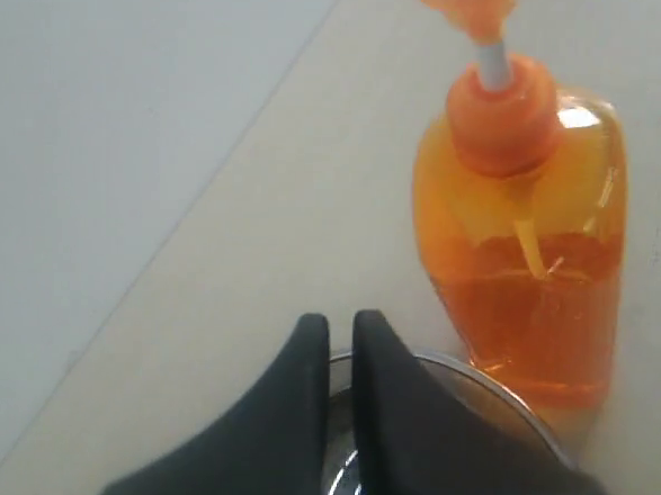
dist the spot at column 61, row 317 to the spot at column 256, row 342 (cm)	17.4
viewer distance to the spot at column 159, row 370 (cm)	45.3
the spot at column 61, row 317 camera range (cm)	47.5
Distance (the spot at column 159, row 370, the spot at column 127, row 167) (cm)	17.4
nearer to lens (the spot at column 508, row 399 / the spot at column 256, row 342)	spot at column 508, row 399
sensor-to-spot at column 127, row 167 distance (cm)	47.8
